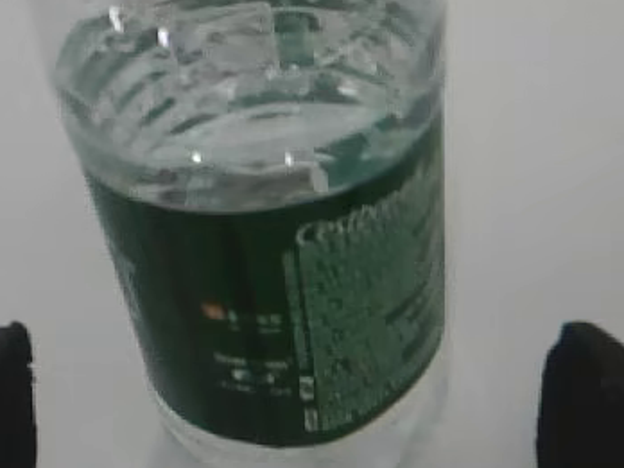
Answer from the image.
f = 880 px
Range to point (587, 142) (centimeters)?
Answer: Estimated at 24.6 cm.
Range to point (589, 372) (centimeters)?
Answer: Estimated at 10.4 cm.
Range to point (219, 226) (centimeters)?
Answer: Estimated at 11.8 cm.
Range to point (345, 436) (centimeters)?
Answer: Estimated at 15.3 cm.
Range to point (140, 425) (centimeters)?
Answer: Estimated at 19.3 cm.
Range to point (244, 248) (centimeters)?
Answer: Estimated at 12.1 cm.
